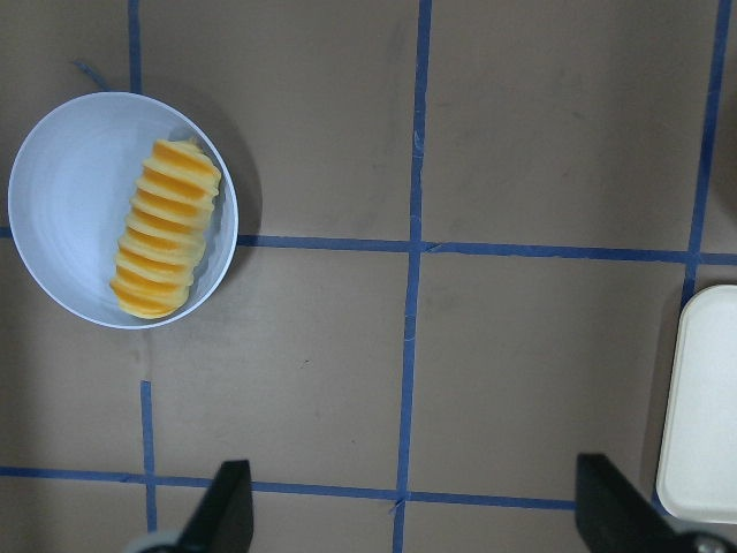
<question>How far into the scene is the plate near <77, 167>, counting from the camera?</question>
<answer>Approximately 0.461 m</answer>
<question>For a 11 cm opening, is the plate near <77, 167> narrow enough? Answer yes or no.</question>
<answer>No</answer>
